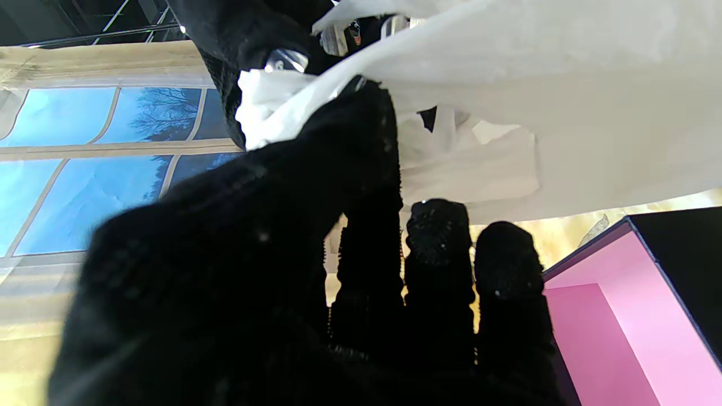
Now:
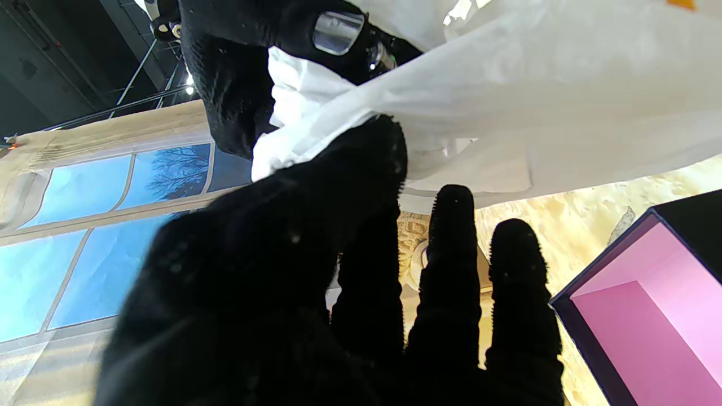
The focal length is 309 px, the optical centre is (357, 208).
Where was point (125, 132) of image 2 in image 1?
[111, 62]
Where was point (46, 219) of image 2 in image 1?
[18, 142]
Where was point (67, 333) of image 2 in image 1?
[34, 261]
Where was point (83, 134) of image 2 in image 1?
[64, 57]
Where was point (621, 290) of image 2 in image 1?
[582, 290]
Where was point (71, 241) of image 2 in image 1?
[44, 168]
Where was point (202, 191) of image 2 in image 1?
[188, 137]
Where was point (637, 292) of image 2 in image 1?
[595, 294]
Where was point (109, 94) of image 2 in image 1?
[95, 18]
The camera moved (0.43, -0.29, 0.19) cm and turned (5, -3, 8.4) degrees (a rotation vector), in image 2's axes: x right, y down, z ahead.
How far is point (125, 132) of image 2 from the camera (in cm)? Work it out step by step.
Match in image 1: (111, 62)
Lens distortion: small
Corrected for the turn = (111, 62) rotated by (-5, 3, -8.4) degrees = (128, 132)
Disparity in x = 128 - 125 = 3 px, too small to triangulate
Depth by eye ~ 101.8 cm
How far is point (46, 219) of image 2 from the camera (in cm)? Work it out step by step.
Match in image 1: (18, 142)
Lens distortion: too large to triangulate
Depth by eye ~ 74.3 cm
